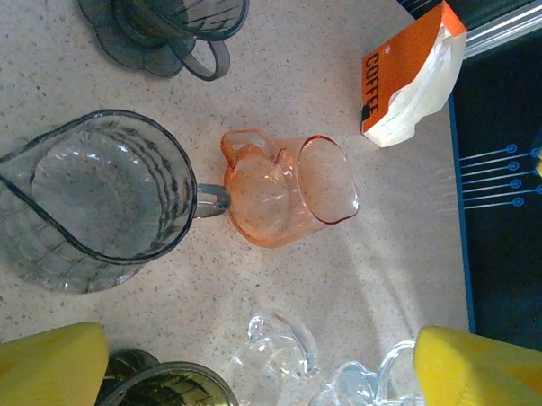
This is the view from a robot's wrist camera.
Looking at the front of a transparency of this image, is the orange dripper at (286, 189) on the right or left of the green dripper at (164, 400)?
right
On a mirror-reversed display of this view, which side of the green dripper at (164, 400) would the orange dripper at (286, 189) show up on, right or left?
left
